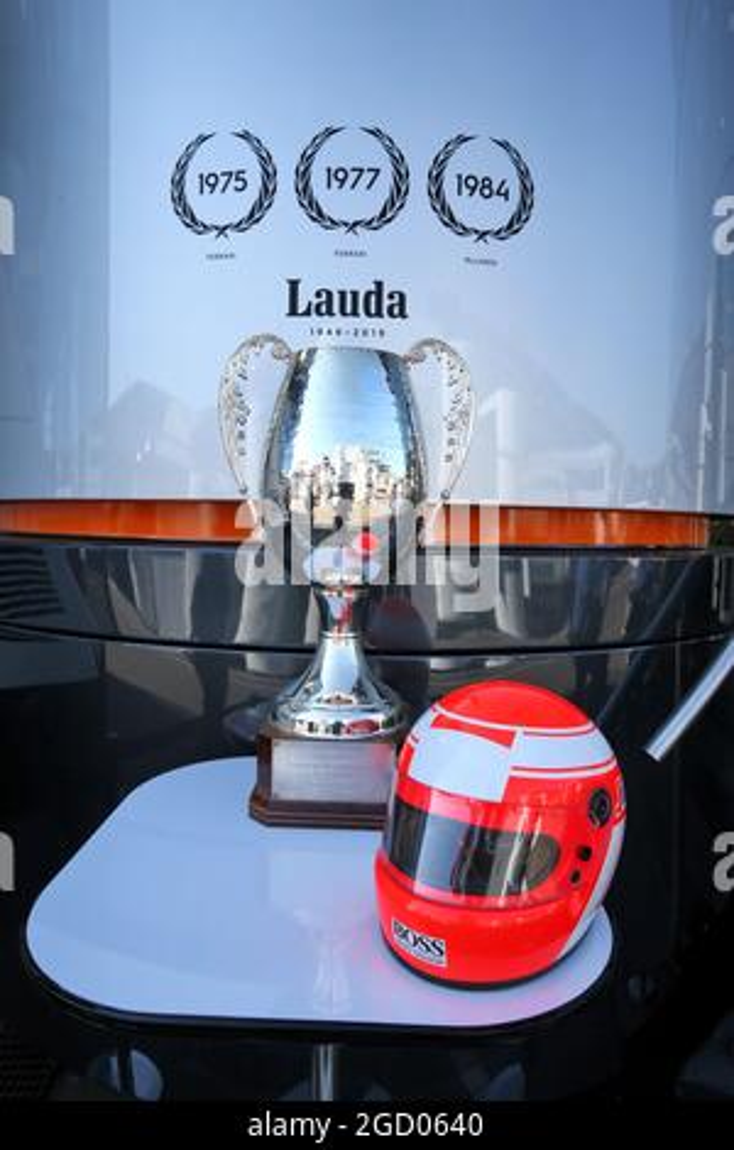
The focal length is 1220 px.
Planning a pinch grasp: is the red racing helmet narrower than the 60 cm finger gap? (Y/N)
Y.
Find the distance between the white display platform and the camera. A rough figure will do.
Approximately 113 cm.
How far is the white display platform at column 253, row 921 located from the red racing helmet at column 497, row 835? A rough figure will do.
Around 26 cm.
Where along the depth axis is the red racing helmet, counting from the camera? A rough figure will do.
Estimated at 103 cm.
